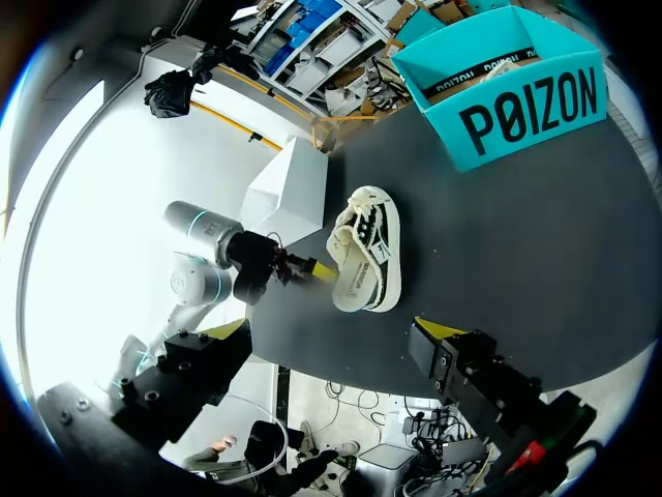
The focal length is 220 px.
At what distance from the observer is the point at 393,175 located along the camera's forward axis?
46.2 cm

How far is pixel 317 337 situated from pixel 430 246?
12.67 inches

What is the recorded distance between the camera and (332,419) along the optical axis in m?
1.169

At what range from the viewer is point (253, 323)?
0.751m

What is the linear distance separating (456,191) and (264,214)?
29.22 inches

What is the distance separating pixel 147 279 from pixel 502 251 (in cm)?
177.9

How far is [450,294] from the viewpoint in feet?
0.953

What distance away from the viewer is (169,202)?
4.322 feet

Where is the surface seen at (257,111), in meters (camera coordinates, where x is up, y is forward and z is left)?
(1.414, 1.869, 0.786)

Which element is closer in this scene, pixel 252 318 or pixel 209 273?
pixel 209 273

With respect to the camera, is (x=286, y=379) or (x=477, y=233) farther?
(x=286, y=379)

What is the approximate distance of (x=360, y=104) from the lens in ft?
6.691

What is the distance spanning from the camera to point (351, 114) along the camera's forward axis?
2221 mm

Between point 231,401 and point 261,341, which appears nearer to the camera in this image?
point 261,341

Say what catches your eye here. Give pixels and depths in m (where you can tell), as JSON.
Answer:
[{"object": "shoe", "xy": [366, 254], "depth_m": 0.322}, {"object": "shoebox", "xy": [528, 98]}]

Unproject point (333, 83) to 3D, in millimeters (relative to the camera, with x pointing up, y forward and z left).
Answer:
(1934, 2060, -18)

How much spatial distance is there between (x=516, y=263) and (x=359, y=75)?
236.7 cm

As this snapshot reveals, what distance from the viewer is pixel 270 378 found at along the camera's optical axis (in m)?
1.563
